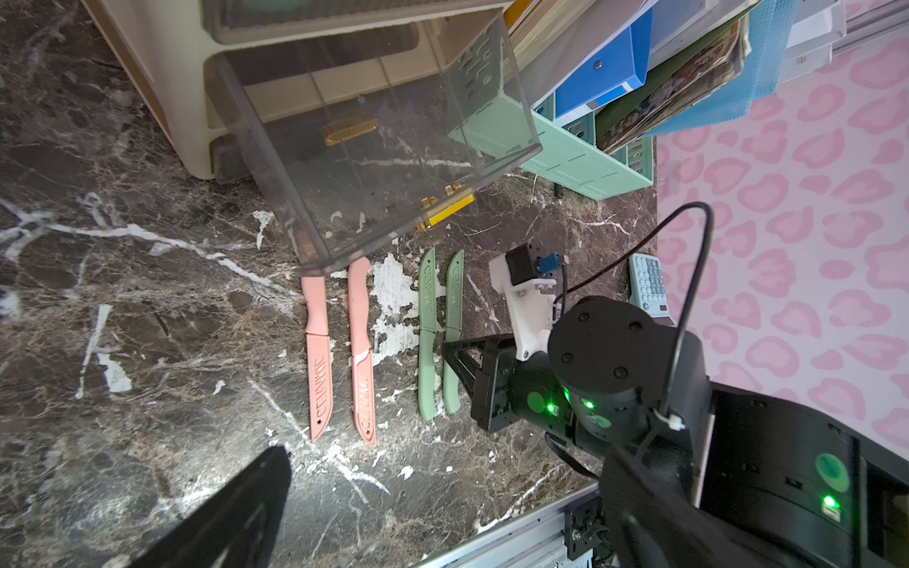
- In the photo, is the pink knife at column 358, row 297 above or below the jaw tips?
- In the photo, the pink knife at column 358, row 297 is above the jaw tips.
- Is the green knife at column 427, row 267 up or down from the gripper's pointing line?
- Move down.
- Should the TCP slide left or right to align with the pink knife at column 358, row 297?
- Left.
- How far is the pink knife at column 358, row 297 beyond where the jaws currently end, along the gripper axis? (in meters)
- 0.197 m in the pointing direction.
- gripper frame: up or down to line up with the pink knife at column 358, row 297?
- The gripper should go down.
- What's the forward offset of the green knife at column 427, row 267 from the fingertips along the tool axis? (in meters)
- About 0.253 m along the axis.
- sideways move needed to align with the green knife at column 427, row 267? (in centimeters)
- 1.8 cm left, more or less.
